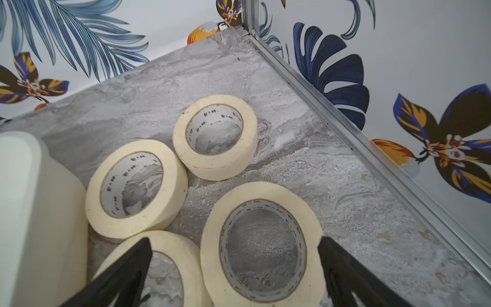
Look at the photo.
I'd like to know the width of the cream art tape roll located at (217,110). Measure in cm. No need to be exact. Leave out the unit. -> 11
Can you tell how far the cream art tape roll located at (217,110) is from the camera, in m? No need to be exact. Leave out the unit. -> 0.27
